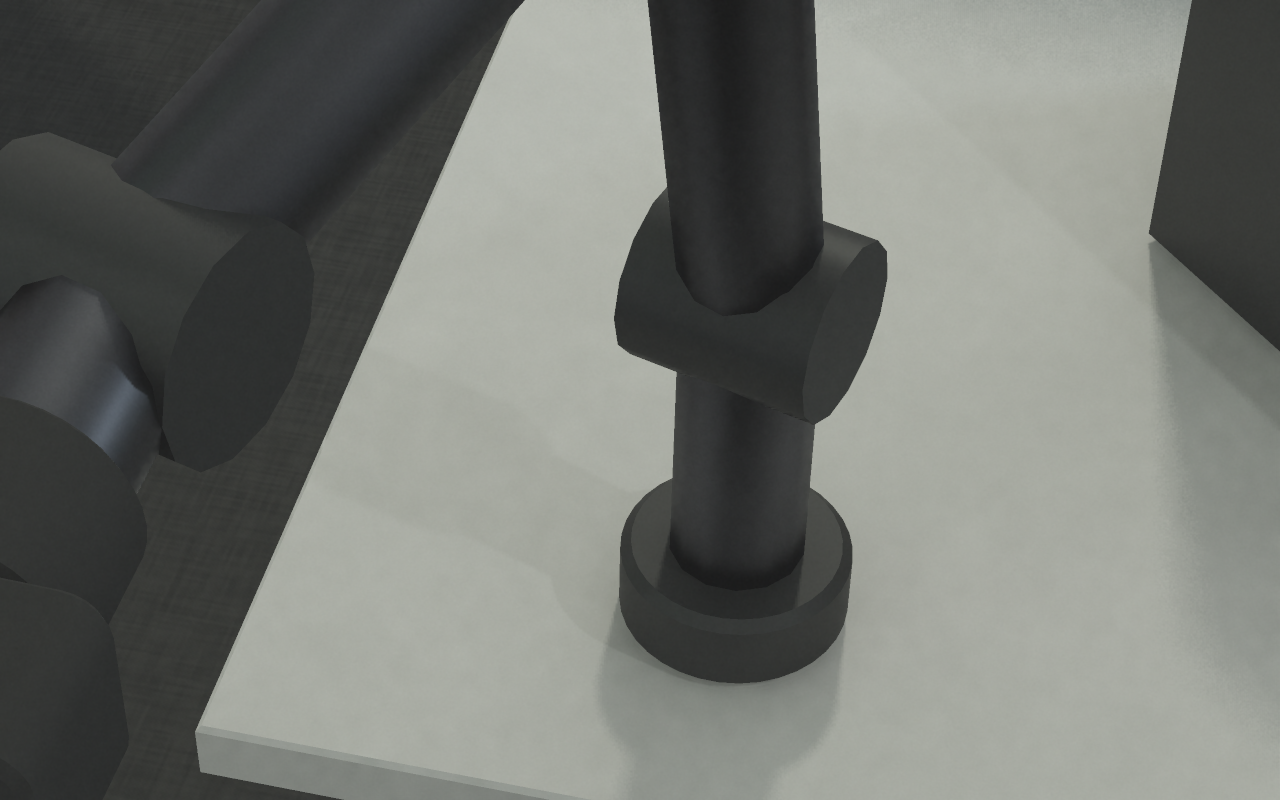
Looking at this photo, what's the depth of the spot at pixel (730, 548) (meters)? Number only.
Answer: 1.041
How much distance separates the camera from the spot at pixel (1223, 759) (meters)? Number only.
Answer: 1.047
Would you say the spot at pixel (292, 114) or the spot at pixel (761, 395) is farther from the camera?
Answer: spot at pixel (761, 395)
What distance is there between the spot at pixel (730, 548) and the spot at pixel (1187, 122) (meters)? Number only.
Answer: 0.309
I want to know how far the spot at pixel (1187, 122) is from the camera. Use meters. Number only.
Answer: 1.205
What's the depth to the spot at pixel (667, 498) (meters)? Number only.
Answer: 1.089
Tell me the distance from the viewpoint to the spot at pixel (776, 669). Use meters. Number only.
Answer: 1.062
